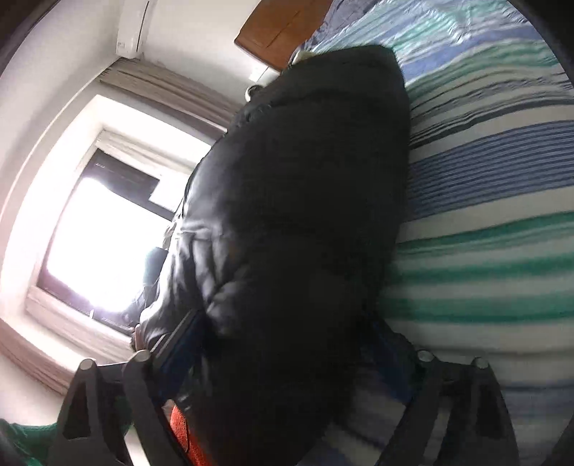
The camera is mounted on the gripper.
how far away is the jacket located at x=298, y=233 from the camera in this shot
Its depth is about 95 mm.

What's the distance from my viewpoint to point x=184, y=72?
It's 1612 mm away.

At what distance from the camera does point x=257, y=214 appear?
The depth is 100 mm.

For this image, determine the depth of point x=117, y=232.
About 1991 mm from the camera.

